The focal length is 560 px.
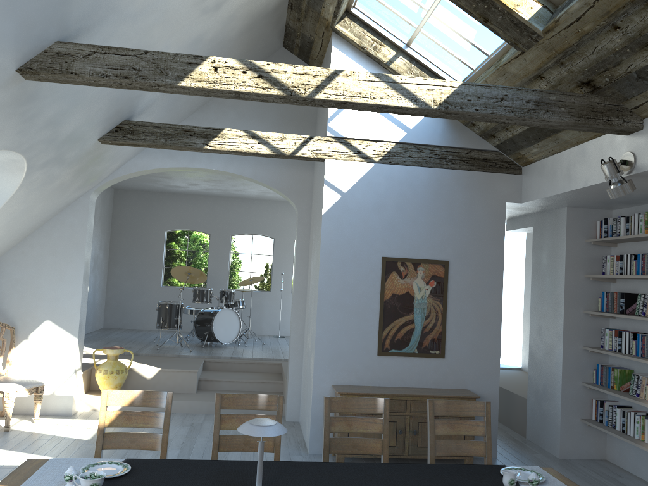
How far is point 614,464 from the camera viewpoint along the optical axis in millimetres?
6022

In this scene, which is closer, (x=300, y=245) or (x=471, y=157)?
(x=471, y=157)

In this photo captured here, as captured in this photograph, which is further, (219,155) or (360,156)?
(219,155)

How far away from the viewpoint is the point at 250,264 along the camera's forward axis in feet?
40.4

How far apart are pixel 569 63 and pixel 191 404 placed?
5.73 m

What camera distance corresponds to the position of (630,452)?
581 cm

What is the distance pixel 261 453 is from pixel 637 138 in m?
3.67

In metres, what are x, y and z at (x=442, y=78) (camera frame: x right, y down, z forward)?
(1.28, -1.78, 6.06)

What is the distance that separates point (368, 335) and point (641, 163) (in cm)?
302

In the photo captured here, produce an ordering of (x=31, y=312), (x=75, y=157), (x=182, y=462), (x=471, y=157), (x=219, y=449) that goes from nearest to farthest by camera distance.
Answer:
(x=182, y=462) < (x=219, y=449) < (x=75, y=157) < (x=471, y=157) < (x=31, y=312)

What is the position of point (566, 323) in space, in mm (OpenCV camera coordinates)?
(2681, 887, 6217)

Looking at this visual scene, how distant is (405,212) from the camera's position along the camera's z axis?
6065mm

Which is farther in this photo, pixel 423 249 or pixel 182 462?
pixel 423 249

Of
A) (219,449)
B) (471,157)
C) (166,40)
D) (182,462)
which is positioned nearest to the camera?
(182,462)

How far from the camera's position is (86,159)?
5.98 meters

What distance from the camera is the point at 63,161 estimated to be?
5602 millimetres

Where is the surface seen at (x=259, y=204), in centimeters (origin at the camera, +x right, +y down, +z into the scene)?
(-141, -84, 1231)

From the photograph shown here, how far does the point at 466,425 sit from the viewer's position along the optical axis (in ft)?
13.2

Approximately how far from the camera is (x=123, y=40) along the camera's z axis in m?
4.40

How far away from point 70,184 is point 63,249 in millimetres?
976

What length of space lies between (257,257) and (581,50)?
9.09 m

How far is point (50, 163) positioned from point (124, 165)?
61.4 inches

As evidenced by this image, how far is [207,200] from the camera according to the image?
39.9 feet
